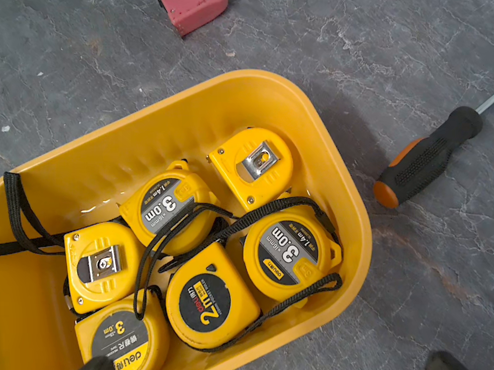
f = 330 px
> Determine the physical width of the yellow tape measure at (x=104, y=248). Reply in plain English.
Around 5.4 cm across.
